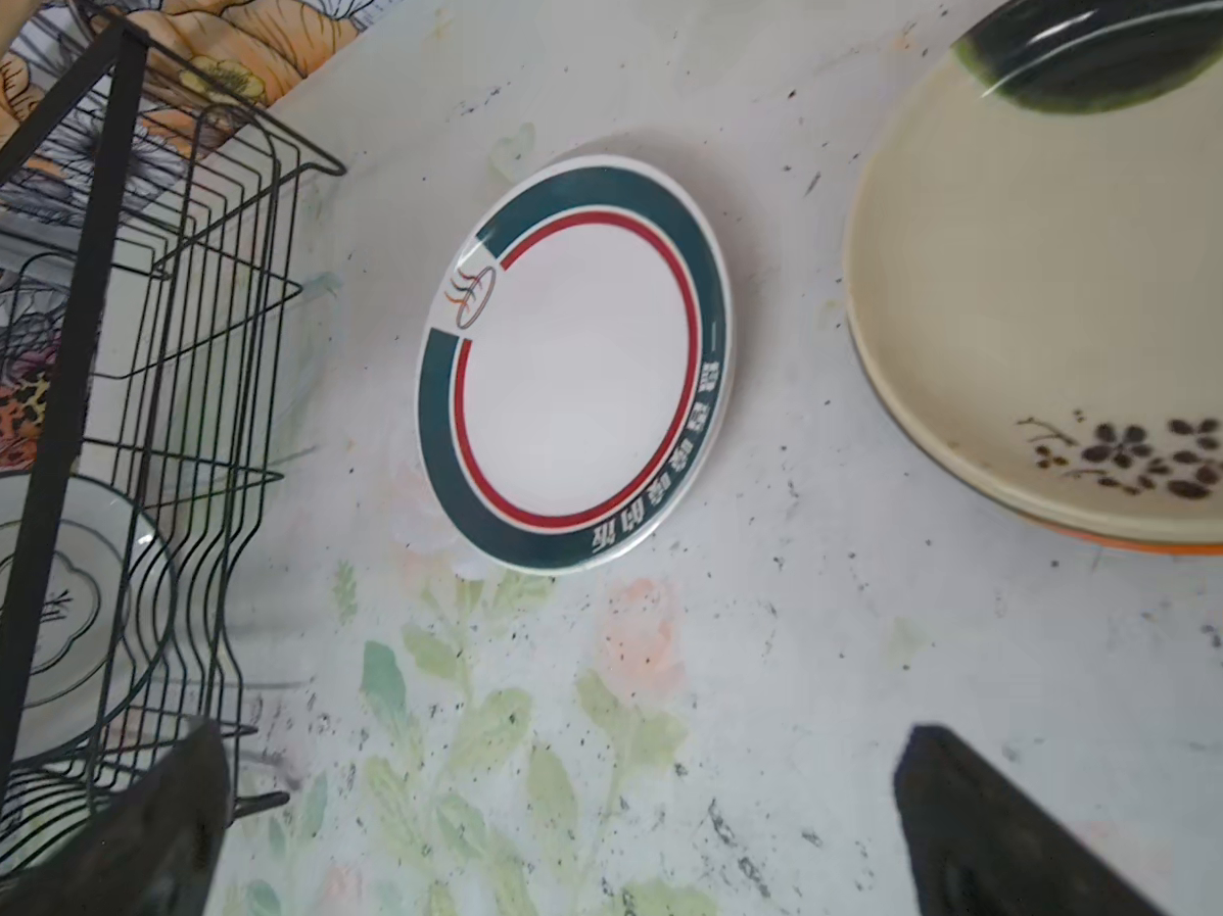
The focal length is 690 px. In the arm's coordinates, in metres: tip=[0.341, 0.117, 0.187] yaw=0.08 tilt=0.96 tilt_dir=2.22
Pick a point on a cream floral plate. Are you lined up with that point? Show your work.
Cream floral plate: pixel (1195, 235)
Where the gripper would land, going straight down: (883, 665)
Error right in the picture ≈ 0.099 m
Error up in the picture ≈ 0.107 m
Picture right, in the arm's axes = (cos(yaw), sin(yaw)) = (cos(0.08), sin(0.08)) = (0.997, 0.080)
Picture up, in the arm's axes = (-sin(yaw), cos(yaw)) = (-0.080, 0.997)
Move = error right × picture right + error up × picture up = 0.099 × (0.997, 0.080) + 0.107 × (-0.080, 0.997) = (0.090, 0.115) m
New position = tip + move = (0.341, 0.117) + (0.090, 0.115) = (0.431, 0.232) m
Distance to move = √(0.090² + 0.115²) = 0.146 m
Lined up (within 0.02 m)? 0.146 ≥ 0.02, so no
